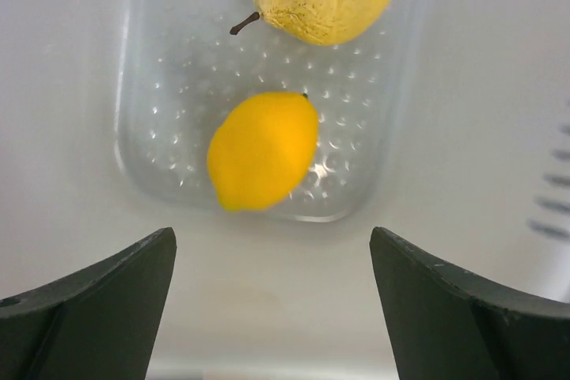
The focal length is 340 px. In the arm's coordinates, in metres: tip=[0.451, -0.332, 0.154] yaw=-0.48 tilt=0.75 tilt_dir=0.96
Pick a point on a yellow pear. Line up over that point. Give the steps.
Yellow pear: pixel (324, 21)
Spot straight below the gripper: (260, 207)
Gap right in the image ≈ 0.038 m
Gap up in the image ≈ 0.110 m
Image right, in the arm's axes = (cos(yaw), sin(yaw)) = (cos(-0.48), sin(-0.48)) = (0.887, -0.462)
Image up, in the arm's axes = (-sin(yaw), cos(yaw)) = (0.462, 0.887)
Move = gap right × image right + gap up × image up = 0.038 × (0.887, -0.462) + 0.110 × (0.462, 0.887) = (0.085, 0.080) m
New position = tip + move = (0.451, -0.332) + (0.085, 0.080) = (0.536, -0.252) m
Length of the move = √(0.085² + 0.080²) = 0.117 m
Lined up to begin with (within 0.02 m)? 0.117 ≥ 0.02, so no
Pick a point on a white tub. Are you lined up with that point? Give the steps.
White tub: pixel (272, 310)
Spot straight below the gripper: (260, 207)
Gap right in the image ≈ 0.003 m
Gap up in the image ≈ -0.048 m
Image right, in the arm's axes = (cos(yaw), sin(yaw)) = (cos(-0.48), sin(-0.48)) = (0.887, -0.462)
Image up, in the arm's axes = (-sin(yaw), cos(yaw)) = (0.462, 0.887)
Move = gap right × image right + gap up × image up = 0.003 × (0.887, -0.462) + (-0.048) × (0.462, 0.887) = (-0.020, -0.044) m
New position = tip + move = (0.451, -0.332) + (-0.020, -0.044) = (0.431, -0.376) m
Length of the move = √((-0.020)² + (-0.044)²) = 0.048 m
Lined up (within 0.02 m)? 0.048 ≥ 0.02, so no
